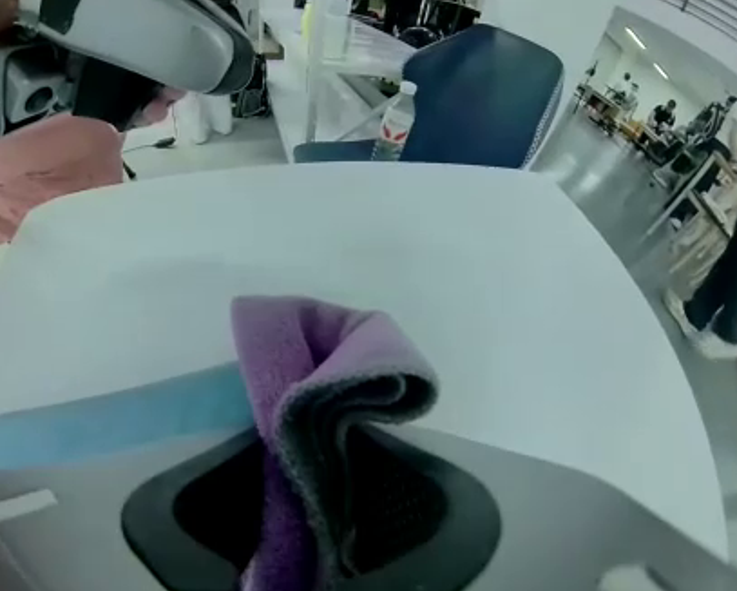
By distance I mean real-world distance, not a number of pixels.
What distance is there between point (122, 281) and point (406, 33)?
1768 millimetres

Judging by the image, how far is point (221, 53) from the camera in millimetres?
61

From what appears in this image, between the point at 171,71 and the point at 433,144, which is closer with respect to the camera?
the point at 171,71

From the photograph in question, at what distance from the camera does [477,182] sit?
0.280 m

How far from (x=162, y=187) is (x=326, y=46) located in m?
0.759

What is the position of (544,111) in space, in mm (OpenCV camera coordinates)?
(358, -346, 439)

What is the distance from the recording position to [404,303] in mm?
175

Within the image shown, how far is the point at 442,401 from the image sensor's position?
14.7 cm

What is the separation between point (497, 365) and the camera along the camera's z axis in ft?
0.548

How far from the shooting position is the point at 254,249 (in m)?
0.168

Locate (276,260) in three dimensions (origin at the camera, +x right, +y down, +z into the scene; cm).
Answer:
(-5.9, -2.3, 16.8)

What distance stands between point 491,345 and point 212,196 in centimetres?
22.9

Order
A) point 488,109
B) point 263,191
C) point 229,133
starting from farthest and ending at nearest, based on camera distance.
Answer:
1. point 229,133
2. point 488,109
3. point 263,191

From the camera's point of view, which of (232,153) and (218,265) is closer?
(218,265)

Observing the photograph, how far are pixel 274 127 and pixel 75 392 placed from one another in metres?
1.872

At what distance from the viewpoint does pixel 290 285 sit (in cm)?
16.1

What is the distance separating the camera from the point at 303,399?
8.5 centimetres

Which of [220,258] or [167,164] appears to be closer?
[220,258]

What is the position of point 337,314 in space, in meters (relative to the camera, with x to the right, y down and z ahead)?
(-0.013, 0.008, 0.116)

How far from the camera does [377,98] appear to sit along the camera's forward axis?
4.800 feet

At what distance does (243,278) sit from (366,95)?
188.9cm

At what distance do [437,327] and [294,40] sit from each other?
108.5 cm

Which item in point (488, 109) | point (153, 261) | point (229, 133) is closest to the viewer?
point (153, 261)
